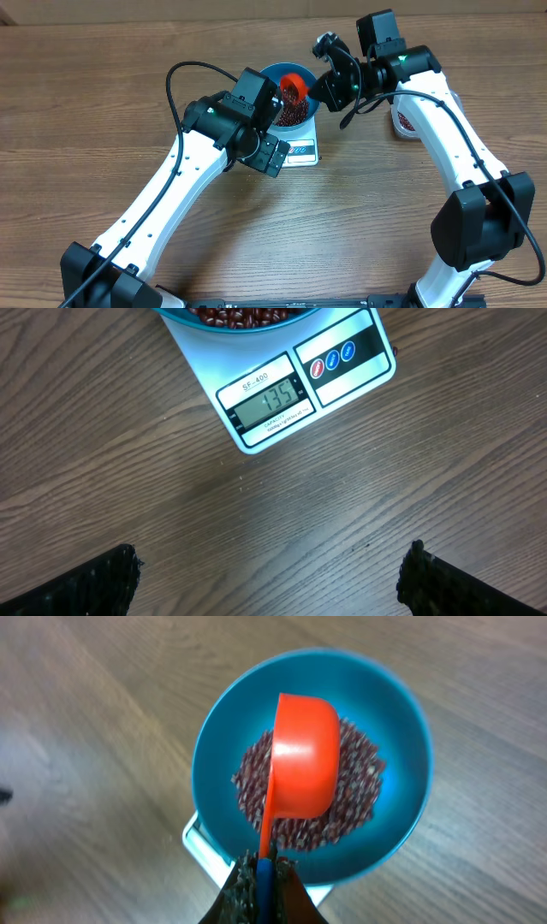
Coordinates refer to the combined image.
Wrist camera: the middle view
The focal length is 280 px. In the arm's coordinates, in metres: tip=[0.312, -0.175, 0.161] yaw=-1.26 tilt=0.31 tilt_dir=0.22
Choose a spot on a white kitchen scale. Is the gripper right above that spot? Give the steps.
White kitchen scale: at (282, 398)
Spot straight below the gripper: (268, 472)
Offset right in the picture ≈ 0.011 m
Offset up in the picture ≈ 0.067 m
Picture right, in the arm's axes = (cos(yaw), sin(yaw)) = (cos(-1.26), sin(-1.26)) = (0.306, -0.952)
Picture up, in the arm's axes = (-sin(yaw), cos(yaw)) = (0.952, 0.306)
Move = offset right · picture right + offset up · picture up = 0.011 · (0.306, -0.952) + 0.067 · (0.952, 0.306) = (0.067, 0.010) m
Target = tip + move = (0.312, -0.175) + (0.067, 0.010) = (0.379, -0.165) m
Length of the move = √(0.067² + 0.010²) = 0.068 m
Lined up (within 0.02 m)? 0.068 ≥ 0.02, so no
